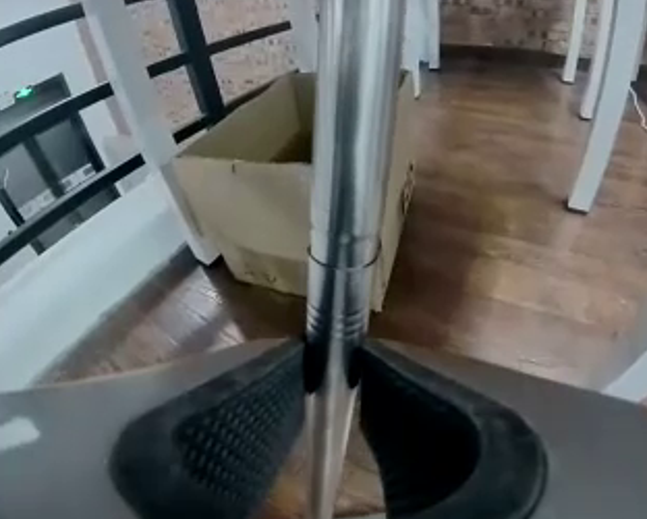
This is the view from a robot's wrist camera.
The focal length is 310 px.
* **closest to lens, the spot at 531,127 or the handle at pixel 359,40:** The handle at pixel 359,40
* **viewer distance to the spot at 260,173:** 36.8 cm
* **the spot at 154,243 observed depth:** 69.6 cm
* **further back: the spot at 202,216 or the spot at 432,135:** The spot at 432,135
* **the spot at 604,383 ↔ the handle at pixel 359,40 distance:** 57.3 cm
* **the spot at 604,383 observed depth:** 37.3 cm
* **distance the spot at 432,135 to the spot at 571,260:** 59.4 cm
